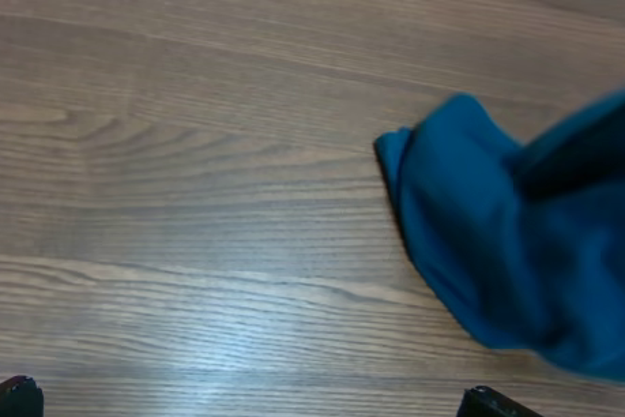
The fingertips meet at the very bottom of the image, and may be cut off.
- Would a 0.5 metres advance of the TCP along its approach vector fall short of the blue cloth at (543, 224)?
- No
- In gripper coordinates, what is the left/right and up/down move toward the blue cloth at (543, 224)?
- Shift 0.218 metres right and 0.058 metres down.
